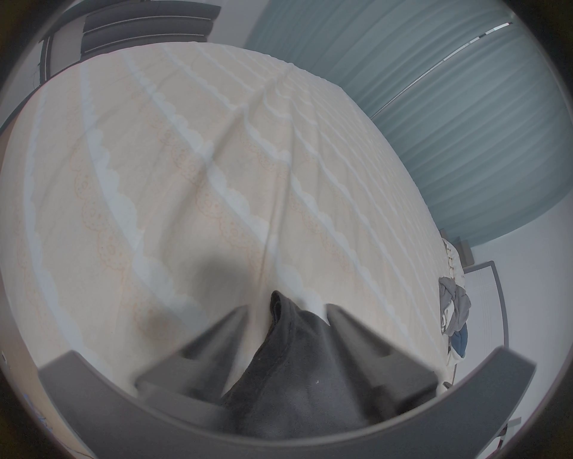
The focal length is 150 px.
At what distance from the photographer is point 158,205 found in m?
0.084

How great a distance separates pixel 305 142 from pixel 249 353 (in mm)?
247

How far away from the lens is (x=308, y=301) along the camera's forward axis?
12.3cm

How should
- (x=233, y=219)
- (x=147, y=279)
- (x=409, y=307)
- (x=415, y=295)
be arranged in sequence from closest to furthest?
(x=147, y=279)
(x=233, y=219)
(x=409, y=307)
(x=415, y=295)

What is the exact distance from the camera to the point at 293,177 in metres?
0.164

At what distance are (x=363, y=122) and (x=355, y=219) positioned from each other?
26.44 inches

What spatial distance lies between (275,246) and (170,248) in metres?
0.075

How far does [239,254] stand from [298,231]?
0.199 ft

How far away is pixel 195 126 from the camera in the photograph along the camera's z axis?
4.63 inches

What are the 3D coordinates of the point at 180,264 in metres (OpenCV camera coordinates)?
(-0.063, 0.021, 0.082)

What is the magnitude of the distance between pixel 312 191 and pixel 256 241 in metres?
0.096

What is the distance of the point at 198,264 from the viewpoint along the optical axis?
3.47 inches

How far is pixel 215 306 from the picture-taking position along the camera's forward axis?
8.5cm

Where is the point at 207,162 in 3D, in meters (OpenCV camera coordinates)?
(-0.063, -0.055, 0.113)

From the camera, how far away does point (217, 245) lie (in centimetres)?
9.8

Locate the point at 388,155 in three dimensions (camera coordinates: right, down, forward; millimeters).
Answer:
(483, -345, 598)

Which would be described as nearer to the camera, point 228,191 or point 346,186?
point 228,191

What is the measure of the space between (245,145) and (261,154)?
0.062 ft

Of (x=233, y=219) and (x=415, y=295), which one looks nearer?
(x=233, y=219)

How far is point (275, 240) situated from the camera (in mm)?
124

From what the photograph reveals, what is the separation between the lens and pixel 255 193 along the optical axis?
0.422 feet

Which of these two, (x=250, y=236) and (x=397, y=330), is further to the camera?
(x=397, y=330)

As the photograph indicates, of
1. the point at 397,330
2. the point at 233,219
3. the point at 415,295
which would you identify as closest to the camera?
the point at 233,219
